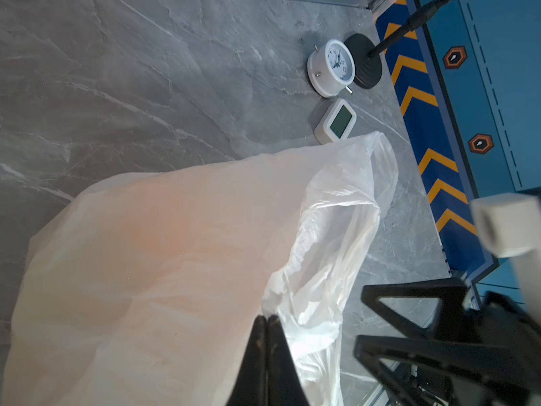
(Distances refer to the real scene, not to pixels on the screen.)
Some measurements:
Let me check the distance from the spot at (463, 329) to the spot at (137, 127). Roughly 38.4 cm
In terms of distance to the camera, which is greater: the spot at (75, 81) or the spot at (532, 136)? The spot at (532, 136)
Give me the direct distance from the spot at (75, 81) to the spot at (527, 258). Roughly 42.3 cm
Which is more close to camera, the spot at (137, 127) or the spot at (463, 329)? The spot at (463, 329)
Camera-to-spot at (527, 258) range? Roughly 12.9 cm
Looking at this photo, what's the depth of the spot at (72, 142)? Roughly 25.1 cm
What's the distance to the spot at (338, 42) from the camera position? Roughly 41.6 cm
